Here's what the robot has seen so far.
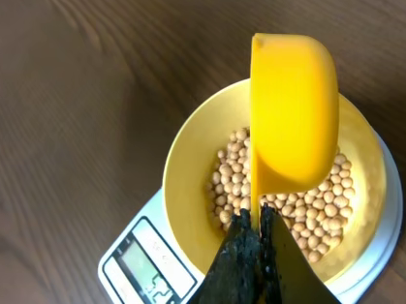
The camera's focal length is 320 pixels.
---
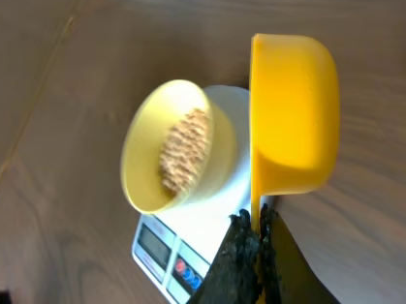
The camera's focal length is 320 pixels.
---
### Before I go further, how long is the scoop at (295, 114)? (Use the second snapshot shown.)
2.2 inches.

